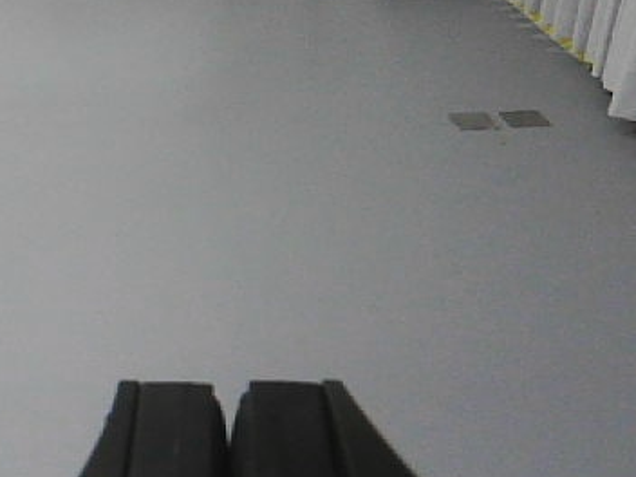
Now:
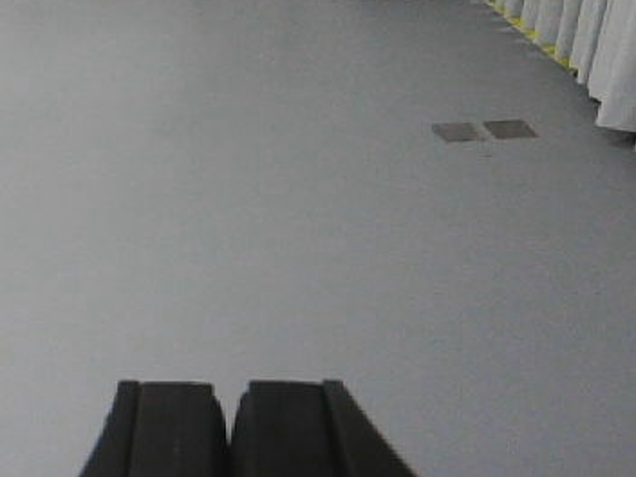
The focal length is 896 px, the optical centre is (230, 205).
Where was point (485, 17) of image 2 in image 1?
[504, 13]
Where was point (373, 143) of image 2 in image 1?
[390, 131]
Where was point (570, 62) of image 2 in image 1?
[585, 56]
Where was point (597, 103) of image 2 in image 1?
[609, 95]
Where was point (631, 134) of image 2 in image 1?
out of view
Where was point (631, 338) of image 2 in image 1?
[631, 312]
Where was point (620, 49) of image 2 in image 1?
[632, 42]
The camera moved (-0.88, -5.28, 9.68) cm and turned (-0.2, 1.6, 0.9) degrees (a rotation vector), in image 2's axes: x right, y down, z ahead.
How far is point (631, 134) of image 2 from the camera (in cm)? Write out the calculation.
In image 1: out of view, so can't triangulate
Estimated depth: about 226.4 cm
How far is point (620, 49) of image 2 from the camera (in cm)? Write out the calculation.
In image 1: (632, 42)
Lens distortion: small
With the camera's turn undone = (632, 42) rotated by (0.2, -1.6, -0.9) degrees = (600, 35)
Disparity in x = 600 - 620 = -20 px
Pixels from centre = 600 - 230 = 370 px
Depth = (focal length * move right - pixels from centre * move ahead) / disparity = (896 * (-0.88) - 370 * 9.68) / (-20) = (-788.48 - 3581.6) / (-20) = -4370.08 / (-20) = 218.5 cm
